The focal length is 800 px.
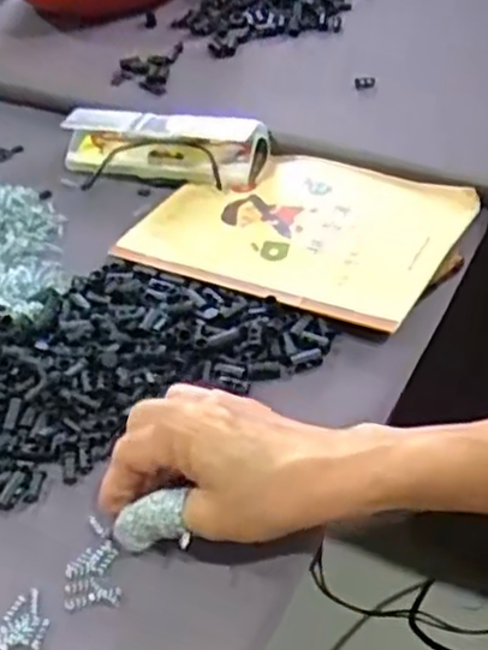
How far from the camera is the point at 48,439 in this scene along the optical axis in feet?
1.48

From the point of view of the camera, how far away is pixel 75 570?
1.293 feet

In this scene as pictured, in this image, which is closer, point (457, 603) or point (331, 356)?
point (331, 356)

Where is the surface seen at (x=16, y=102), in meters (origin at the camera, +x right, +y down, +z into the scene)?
(-0.192, -0.191, 0.747)

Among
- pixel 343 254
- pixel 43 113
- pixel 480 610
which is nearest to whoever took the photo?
pixel 343 254

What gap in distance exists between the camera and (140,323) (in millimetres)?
498

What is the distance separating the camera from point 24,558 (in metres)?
0.41

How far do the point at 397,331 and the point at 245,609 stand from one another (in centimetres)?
18.4

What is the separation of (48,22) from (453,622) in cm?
75.5

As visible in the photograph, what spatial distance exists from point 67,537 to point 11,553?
0.03 m

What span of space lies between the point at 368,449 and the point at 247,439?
2.11 inches

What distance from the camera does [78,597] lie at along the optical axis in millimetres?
384

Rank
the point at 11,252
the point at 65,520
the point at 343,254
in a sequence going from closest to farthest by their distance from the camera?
the point at 65,520 < the point at 343,254 < the point at 11,252

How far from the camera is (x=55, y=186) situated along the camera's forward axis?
64.9 centimetres

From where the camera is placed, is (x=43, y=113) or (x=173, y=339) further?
(x=43, y=113)

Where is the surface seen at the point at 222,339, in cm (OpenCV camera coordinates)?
(-1.0, 0.9, 47.8)

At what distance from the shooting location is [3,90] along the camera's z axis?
75.8 cm

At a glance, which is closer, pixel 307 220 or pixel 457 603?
pixel 307 220

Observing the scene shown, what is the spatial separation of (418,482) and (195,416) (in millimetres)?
104

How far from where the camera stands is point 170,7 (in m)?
0.81

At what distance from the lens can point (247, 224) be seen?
1.830 ft

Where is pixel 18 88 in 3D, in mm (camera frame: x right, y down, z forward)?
(-190, -204, 750)

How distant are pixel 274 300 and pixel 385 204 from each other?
120 mm
